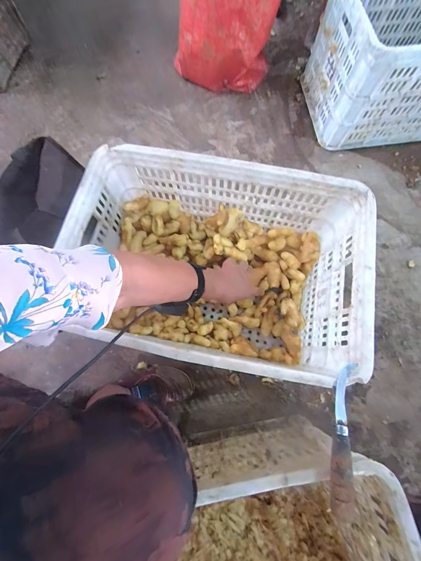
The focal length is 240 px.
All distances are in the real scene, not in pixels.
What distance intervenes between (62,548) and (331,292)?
0.498 m

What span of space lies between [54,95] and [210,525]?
4.271 feet

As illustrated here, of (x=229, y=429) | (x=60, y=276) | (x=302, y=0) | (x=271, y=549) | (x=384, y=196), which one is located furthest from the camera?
(x=302, y=0)

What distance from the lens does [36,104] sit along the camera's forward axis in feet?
2.743

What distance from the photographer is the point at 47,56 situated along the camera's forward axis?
88.6cm

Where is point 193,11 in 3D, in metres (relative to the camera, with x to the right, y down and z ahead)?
(-0.047, -0.757, 0.681)

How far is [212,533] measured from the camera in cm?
45.8

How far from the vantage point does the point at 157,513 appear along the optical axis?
0.594 ft

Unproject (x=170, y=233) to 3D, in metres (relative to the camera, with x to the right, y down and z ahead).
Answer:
(-0.103, -0.123, 0.626)

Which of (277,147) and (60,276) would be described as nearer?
(60,276)

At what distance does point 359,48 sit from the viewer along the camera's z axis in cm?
56.8

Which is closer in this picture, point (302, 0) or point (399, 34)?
point (399, 34)

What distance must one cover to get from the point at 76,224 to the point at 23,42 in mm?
916

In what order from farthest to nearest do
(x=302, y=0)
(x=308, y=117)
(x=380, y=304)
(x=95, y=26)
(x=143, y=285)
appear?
1. (x=95, y=26)
2. (x=302, y=0)
3. (x=308, y=117)
4. (x=380, y=304)
5. (x=143, y=285)

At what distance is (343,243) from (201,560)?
642 millimetres

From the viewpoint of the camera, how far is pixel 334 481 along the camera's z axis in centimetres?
29.7

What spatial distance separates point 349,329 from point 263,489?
0.265 metres

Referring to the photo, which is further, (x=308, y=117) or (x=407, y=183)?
(x=308, y=117)

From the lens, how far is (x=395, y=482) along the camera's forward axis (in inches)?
12.22

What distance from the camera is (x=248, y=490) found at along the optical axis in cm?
31.4

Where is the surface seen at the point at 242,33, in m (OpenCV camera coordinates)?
(0.089, -0.698, 0.682)

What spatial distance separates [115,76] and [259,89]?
51.6 centimetres

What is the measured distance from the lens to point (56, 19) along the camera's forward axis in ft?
3.270
